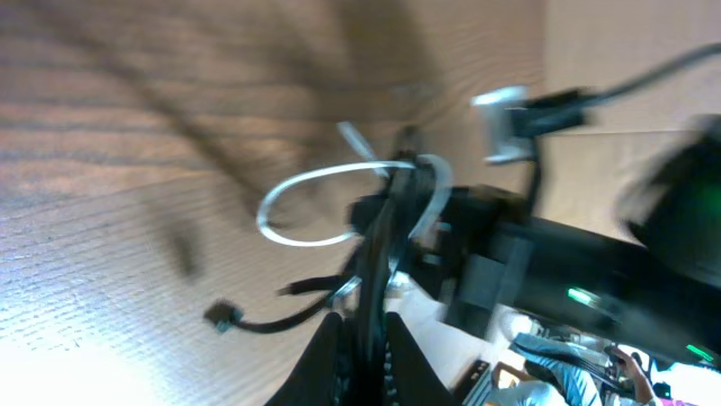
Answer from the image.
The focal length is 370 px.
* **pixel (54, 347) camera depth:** 7.1 inches
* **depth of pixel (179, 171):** 8.7 inches
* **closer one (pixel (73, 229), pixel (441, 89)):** pixel (73, 229)
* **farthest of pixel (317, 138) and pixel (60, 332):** pixel (317, 138)
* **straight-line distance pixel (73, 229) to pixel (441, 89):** 15.2 inches
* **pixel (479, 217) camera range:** 8.0 inches
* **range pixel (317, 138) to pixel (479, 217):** 6.0 inches
